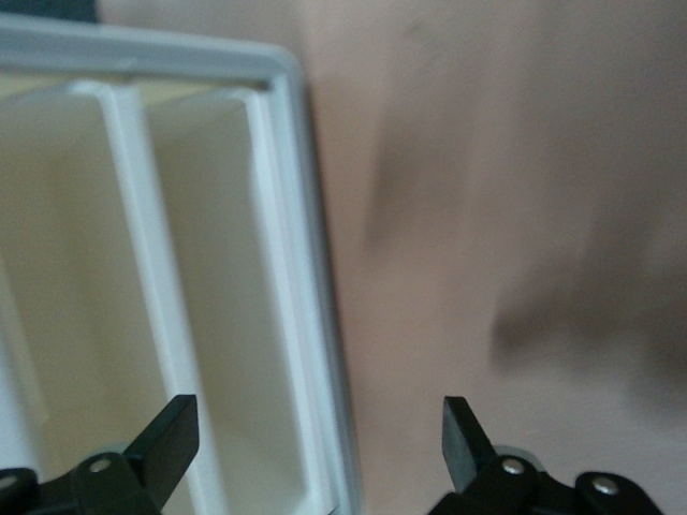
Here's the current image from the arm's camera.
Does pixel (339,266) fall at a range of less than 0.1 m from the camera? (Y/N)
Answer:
N
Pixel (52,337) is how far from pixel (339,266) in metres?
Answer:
about 0.385 m
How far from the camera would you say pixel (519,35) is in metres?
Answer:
about 0.134 m
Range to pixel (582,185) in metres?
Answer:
about 0.128 m
